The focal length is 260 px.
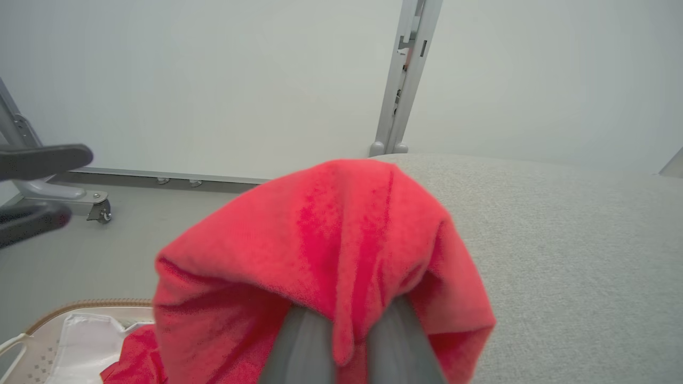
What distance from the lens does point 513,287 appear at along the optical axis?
0.242 metres

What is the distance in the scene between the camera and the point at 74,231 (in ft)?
2.073

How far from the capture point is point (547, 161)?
75.9 cm

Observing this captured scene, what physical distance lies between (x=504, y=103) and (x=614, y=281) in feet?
1.741

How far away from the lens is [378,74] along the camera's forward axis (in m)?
0.612

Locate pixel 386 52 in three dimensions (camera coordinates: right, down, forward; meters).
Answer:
(0.102, -0.311, 0.583)

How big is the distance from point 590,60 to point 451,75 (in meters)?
0.329

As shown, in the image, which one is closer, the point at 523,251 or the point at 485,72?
the point at 523,251

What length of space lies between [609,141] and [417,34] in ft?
2.145

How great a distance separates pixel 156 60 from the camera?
56.2cm

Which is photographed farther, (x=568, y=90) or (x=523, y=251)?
(x=568, y=90)

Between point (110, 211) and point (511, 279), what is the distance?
2.905 feet

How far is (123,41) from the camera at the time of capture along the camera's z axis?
53.4 cm

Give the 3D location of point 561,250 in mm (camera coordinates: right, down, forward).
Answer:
(240, 64, 278)

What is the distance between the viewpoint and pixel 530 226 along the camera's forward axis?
306mm

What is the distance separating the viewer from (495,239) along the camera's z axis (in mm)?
290

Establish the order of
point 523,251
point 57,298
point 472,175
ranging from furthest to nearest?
point 57,298 > point 472,175 > point 523,251

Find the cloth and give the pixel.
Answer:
(330, 256)
